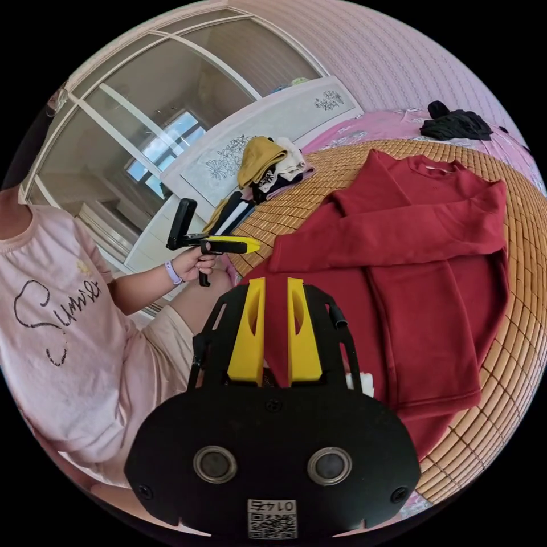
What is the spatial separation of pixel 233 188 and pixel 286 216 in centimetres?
69.8

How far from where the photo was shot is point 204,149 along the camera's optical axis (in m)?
0.824

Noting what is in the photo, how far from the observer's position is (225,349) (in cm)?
6.8

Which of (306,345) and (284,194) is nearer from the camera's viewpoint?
(306,345)

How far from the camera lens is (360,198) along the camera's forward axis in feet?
1.080

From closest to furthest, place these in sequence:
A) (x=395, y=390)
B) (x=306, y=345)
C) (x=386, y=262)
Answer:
(x=306, y=345), (x=395, y=390), (x=386, y=262)

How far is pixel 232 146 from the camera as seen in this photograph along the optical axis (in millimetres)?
868

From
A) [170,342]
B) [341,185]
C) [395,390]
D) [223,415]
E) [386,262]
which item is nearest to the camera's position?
[223,415]

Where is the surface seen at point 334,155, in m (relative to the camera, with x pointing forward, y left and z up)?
(0.657, -0.317, 0.645)

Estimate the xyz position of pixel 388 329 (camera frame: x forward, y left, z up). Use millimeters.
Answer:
(185, -161, -71)

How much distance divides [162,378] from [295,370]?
0.329 metres

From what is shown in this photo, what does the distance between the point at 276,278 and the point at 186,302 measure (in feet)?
0.968

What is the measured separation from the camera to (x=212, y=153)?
0.852m

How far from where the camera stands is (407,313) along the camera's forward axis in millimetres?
177

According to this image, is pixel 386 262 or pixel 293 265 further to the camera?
pixel 293 265

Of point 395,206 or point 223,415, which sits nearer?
point 223,415

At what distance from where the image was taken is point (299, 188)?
0.637 meters

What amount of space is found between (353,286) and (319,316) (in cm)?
20.2

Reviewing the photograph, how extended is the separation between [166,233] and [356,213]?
52.94 inches

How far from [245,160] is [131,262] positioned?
1258mm

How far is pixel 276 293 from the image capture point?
35.2 cm

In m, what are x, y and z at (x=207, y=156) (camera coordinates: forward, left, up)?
(0.849, 0.461, 0.839)

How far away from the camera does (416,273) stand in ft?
0.629
